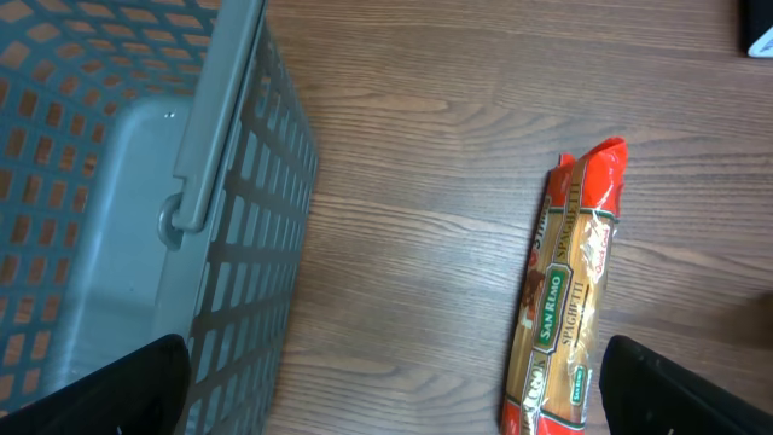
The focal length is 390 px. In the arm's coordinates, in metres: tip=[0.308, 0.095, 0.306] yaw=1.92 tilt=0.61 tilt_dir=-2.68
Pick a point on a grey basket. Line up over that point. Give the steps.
Grey basket: pixel (144, 207)
Spot straight below the gripper: (409, 297)
Gap right in the picture ≈ -0.298 m
Gap up in the picture ≈ 0.094 m
Picture right, in the arm's axes = (cos(yaw), sin(yaw)) = (cos(1.92), sin(1.92)) = (-0.342, 0.940)
Picture up, in the arm's axes = (-sin(yaw), cos(yaw)) = (-0.940, -0.342)
Move = gap right · picture right + gap up · picture up = -0.298 · (-0.342, 0.940) + 0.094 · (-0.940, -0.342) = (0.014, -0.312) m
Goal = tip + move = (0.308, 0.095) + (0.014, -0.312) = (0.322, -0.217) m
Distance to move = √(0.014² + (-0.312)²) = 0.312 m
Already lined up (within 0.02 m)? 0.312 ≥ 0.02, so no
